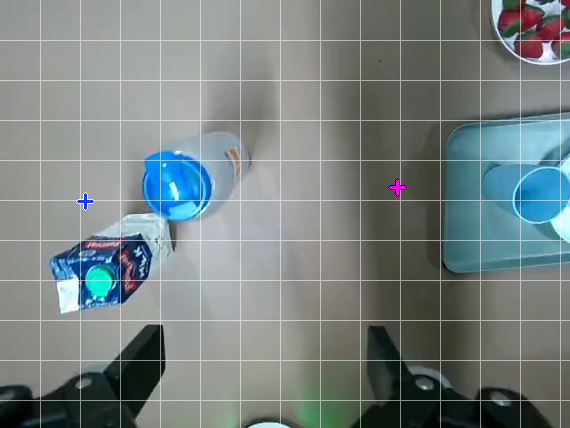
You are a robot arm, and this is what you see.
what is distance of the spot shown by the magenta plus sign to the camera About 56.7 centimetres.
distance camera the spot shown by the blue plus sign Depth: 57.0 centimetres.
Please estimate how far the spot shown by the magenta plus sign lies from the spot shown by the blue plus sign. Around 51.6 centimetres.
